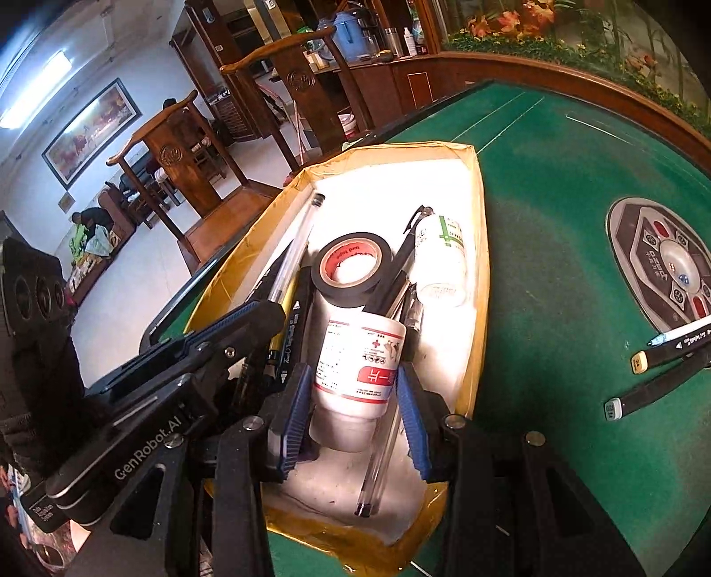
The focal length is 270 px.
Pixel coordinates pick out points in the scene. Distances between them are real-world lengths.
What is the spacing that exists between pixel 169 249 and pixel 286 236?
2.594 metres

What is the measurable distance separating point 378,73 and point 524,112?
3.809 ft

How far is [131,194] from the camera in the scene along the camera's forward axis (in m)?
2.667

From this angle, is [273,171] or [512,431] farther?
[273,171]

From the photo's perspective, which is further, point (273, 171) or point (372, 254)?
point (273, 171)

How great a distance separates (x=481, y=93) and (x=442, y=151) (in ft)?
1.188

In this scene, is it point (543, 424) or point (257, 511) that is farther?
point (543, 424)

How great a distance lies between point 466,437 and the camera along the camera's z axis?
0.068m

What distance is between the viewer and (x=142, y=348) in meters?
0.240

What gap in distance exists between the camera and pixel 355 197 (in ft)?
0.821

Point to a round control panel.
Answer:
[662,262]

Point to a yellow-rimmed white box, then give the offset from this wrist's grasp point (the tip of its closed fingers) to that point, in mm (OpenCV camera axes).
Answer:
(482, 249), offset (66, -62, 0)

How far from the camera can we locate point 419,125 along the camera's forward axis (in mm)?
340

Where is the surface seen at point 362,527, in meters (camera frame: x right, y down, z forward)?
(0.004, 0.119, 0.105)

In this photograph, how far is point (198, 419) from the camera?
78 millimetres

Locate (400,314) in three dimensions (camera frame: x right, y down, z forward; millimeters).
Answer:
(29, 10, 170)

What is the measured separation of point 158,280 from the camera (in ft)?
6.250

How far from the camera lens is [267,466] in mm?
64

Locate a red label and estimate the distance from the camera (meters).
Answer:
[362,364], 0.105 meters

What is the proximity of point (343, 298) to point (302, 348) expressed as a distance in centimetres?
4.4

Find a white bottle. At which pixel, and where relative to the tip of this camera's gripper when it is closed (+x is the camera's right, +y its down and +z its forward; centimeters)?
(445, 260), offset (5.2, -5.9, 2.4)
